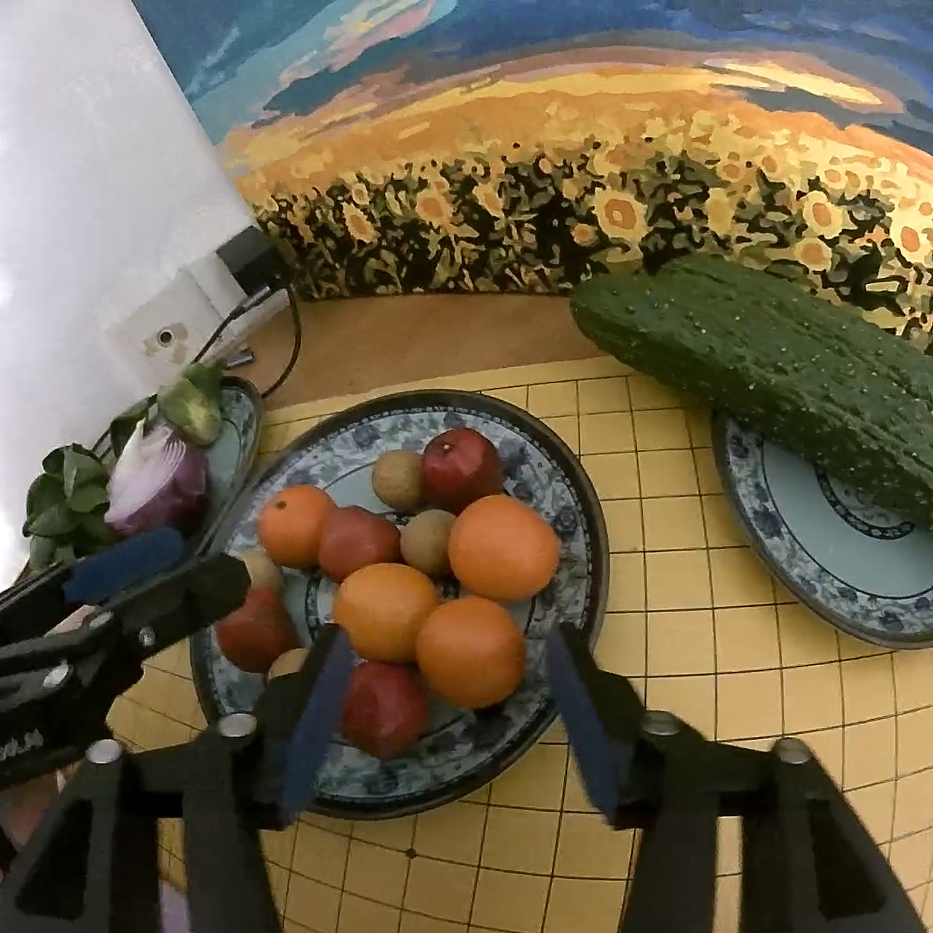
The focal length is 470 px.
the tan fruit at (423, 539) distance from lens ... 16 centimetres
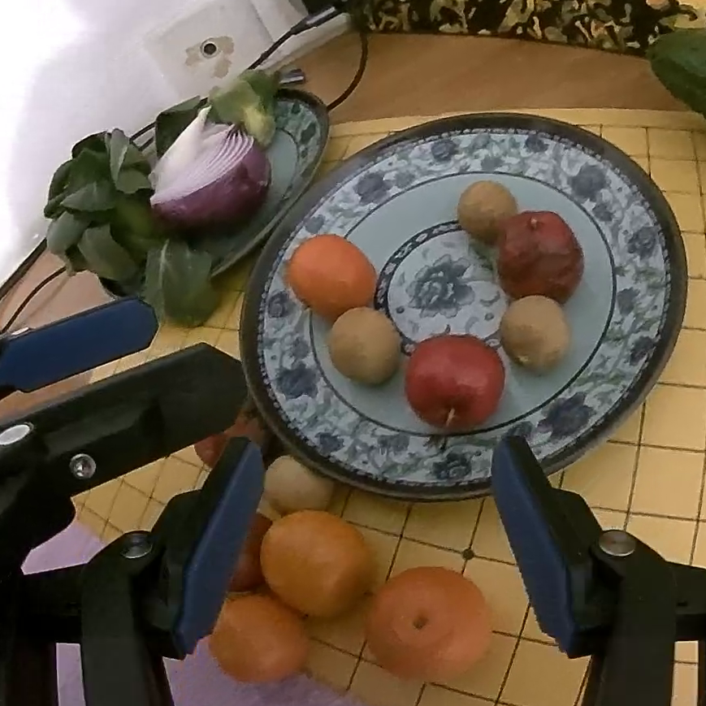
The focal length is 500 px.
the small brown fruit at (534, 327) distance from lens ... 15 centimetres
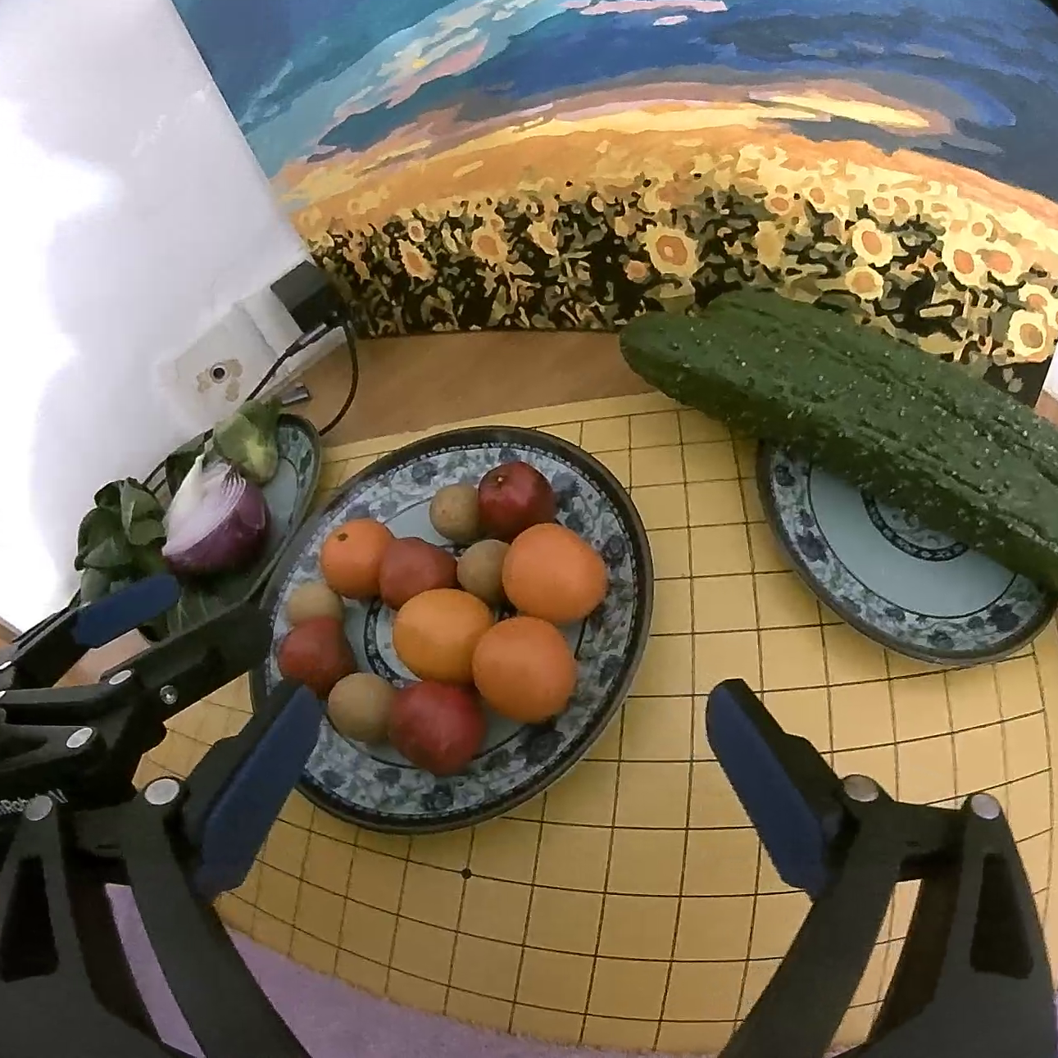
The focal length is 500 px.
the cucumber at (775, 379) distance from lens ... 15 centimetres
